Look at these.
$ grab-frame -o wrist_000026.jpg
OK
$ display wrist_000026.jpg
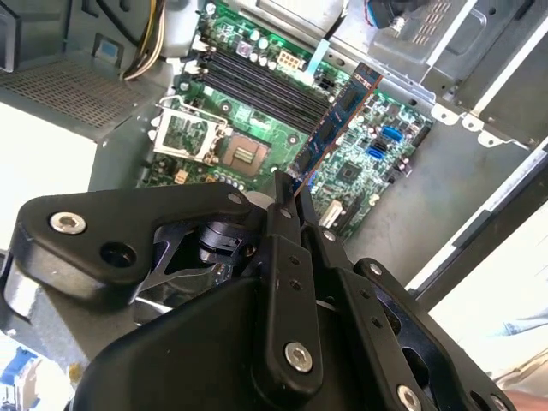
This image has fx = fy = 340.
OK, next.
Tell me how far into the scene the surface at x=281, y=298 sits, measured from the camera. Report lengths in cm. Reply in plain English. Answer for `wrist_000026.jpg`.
Close to 7.5 cm.
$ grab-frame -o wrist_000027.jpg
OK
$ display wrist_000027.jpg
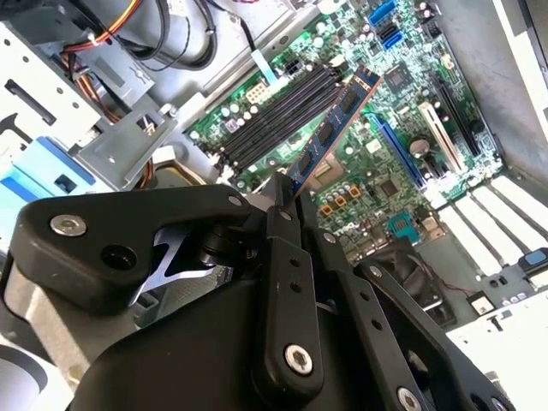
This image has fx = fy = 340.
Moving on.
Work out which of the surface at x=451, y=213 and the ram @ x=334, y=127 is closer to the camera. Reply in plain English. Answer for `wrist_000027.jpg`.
I'd say the ram @ x=334, y=127.
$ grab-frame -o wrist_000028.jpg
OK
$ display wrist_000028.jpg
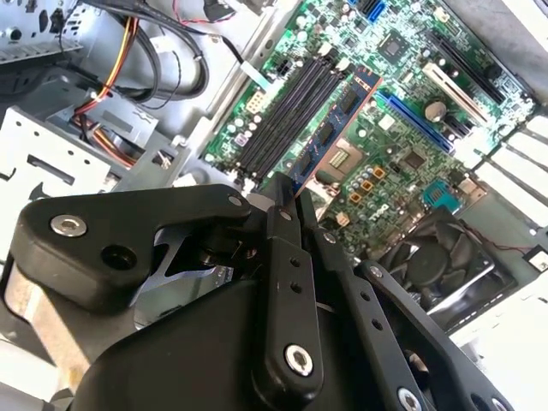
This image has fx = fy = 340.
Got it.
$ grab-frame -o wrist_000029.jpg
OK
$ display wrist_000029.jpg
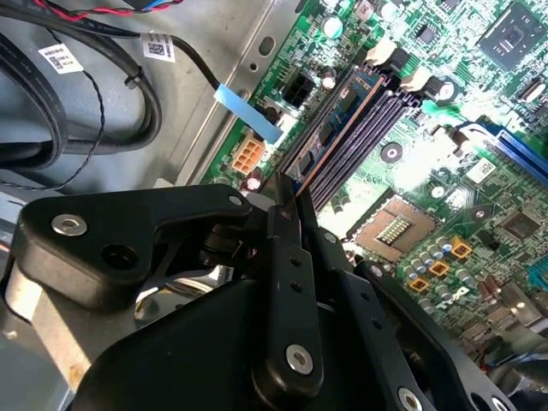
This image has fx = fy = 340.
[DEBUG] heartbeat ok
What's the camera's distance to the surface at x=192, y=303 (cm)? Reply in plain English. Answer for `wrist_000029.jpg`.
It's 7.4 cm away.
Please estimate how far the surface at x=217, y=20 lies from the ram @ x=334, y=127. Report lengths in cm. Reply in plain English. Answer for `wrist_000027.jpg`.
Straight line: 21.7 cm.
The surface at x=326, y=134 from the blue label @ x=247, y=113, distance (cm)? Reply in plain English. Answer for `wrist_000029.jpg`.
approx 4.3 cm
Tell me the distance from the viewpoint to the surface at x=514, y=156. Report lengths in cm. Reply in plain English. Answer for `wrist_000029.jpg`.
The surface at x=514, y=156 sits about 17.4 cm away.
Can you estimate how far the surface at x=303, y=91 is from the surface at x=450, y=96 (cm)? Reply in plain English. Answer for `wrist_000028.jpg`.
My estimate is 14.1 cm.
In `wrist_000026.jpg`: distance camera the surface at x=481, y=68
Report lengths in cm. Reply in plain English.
That's 31.2 cm.
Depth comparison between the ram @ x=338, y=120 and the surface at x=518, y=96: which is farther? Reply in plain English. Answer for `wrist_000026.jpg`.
The surface at x=518, y=96 is deeper.
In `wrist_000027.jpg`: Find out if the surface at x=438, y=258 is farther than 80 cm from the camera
Nope.
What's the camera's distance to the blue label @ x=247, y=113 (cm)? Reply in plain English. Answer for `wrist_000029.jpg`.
Around 15.5 cm.
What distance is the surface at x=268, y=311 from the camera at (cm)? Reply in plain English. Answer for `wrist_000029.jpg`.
It's 7.1 cm away.
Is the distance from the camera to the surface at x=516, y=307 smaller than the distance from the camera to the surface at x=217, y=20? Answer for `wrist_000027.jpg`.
Yep.
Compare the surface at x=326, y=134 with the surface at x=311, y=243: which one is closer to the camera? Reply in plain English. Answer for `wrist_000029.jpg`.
the surface at x=311, y=243
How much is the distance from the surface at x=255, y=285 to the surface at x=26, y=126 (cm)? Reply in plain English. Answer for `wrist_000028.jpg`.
About 18.7 cm.
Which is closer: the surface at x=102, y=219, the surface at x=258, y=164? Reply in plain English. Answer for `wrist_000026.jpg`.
The surface at x=102, y=219, I think.
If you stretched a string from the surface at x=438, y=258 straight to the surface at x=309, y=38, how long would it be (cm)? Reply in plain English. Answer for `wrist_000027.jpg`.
approx 24.7 cm
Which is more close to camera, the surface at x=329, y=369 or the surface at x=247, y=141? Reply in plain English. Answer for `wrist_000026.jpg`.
The surface at x=329, y=369, I think.
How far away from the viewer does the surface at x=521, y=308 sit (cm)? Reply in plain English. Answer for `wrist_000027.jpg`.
It's about 25.1 cm away.
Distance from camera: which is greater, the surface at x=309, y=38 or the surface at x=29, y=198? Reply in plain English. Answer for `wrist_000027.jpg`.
The surface at x=309, y=38 is the farther one.
